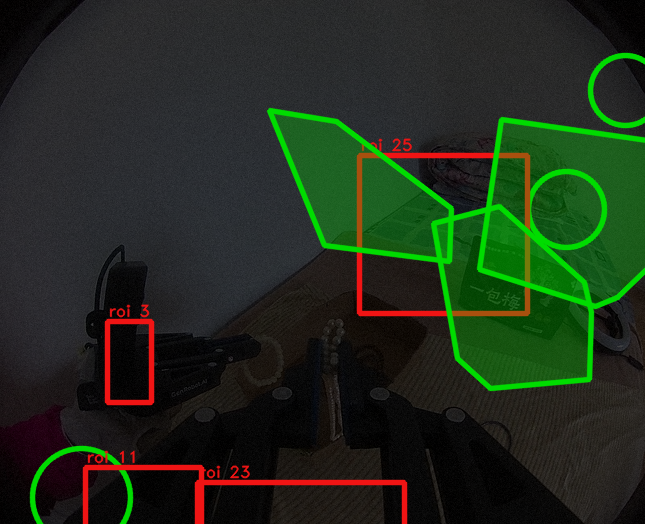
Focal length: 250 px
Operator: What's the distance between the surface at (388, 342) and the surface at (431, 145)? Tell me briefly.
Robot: About 118.0 cm.
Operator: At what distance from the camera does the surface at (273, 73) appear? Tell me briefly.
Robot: It's 39.1 cm away.
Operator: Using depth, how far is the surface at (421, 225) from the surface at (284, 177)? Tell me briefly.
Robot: roughly 52.9 cm
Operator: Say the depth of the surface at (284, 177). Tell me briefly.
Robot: Roughly 52.5 cm from the viewpoint.
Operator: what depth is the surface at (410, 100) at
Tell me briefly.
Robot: I'd estimate 83.6 cm.
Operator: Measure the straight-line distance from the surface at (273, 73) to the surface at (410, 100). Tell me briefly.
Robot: That's roughly 74.6 cm.
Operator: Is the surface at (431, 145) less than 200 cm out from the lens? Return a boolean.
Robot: true
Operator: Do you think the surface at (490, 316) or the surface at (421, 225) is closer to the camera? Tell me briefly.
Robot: Going with the surface at (490, 316).
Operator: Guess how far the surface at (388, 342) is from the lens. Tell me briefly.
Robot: About 41.4 cm.
